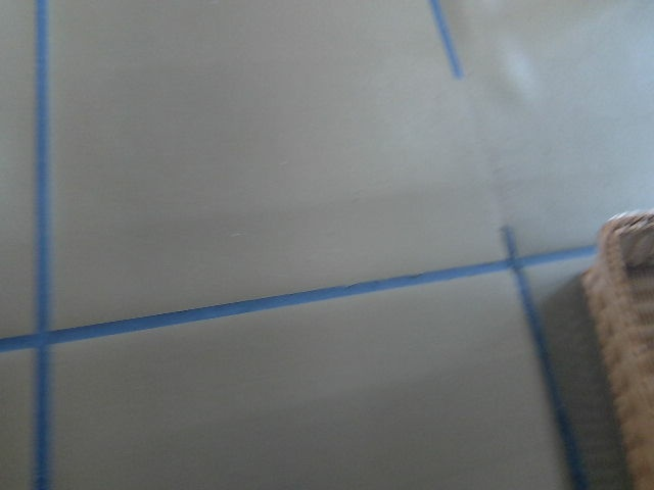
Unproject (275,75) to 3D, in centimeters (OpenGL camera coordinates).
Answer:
(-5.1, 17.0, -46.6)

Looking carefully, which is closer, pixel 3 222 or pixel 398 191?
pixel 3 222

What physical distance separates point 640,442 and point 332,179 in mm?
325

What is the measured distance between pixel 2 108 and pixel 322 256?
29.8 cm

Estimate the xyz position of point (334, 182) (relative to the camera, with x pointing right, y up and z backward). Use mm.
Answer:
(7, 61, -440)

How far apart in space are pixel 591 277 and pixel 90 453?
42.4 cm

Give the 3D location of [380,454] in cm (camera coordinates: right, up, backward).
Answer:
(4.1, -16.1, -36.9)

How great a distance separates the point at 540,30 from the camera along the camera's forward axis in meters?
0.563

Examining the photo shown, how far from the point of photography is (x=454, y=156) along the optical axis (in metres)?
0.477

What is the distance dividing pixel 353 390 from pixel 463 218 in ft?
0.631

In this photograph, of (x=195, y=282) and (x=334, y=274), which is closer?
(x=195, y=282)

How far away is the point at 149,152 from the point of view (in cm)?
41.3

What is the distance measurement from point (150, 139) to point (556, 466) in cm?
43.5

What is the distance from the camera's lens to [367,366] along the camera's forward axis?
1.276 ft

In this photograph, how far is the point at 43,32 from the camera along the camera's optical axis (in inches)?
16.97

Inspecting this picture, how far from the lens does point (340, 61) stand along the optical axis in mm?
487

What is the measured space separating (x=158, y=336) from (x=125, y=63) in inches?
10.03

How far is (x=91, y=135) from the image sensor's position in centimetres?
40.7

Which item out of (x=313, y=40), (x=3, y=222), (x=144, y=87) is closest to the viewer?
(x=3, y=222)

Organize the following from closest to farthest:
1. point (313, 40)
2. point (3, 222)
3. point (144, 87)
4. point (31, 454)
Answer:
point (31, 454), point (3, 222), point (144, 87), point (313, 40)

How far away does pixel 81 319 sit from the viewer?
35.7cm

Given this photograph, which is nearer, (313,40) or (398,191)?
(398,191)

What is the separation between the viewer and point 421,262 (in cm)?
42.8
